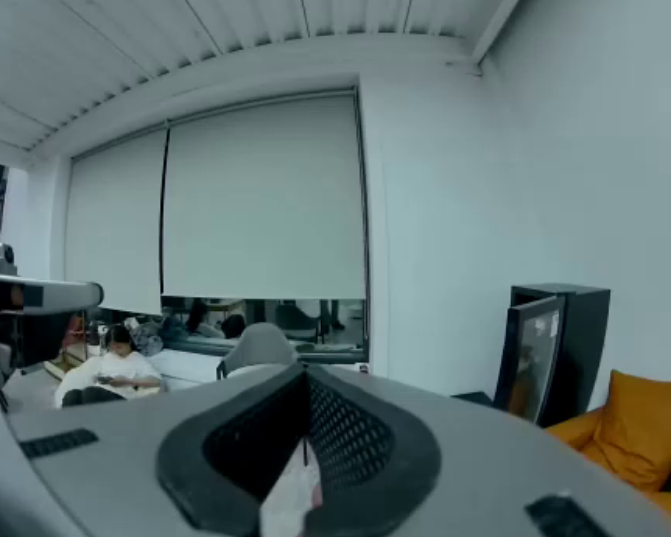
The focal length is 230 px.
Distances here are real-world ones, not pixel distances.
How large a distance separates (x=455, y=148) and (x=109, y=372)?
2.934 metres

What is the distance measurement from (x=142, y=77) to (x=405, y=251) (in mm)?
2537

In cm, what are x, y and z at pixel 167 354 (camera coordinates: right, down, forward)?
(-143.7, 77.4, 168.8)

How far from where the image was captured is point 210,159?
1562mm

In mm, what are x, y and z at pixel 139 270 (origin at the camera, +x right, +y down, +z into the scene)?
(-1676, 37, 1620)

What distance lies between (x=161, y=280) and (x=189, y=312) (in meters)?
0.724

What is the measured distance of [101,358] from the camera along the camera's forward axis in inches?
47.65

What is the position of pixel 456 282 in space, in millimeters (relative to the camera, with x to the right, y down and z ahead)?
(797, 97, 1479)

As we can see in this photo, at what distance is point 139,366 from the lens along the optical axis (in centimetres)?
131.6

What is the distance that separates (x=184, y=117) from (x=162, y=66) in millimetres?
483

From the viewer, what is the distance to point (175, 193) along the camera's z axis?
1.579 metres

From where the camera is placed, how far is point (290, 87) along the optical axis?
4.719ft

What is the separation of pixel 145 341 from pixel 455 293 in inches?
95.32

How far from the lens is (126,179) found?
156.4cm

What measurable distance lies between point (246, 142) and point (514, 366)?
223.3 centimetres

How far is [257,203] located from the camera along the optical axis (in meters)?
1.592

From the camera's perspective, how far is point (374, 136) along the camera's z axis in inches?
55.09

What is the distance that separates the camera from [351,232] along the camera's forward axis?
1.617 meters

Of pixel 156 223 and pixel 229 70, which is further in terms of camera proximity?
pixel 156 223

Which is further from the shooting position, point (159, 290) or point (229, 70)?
point (159, 290)
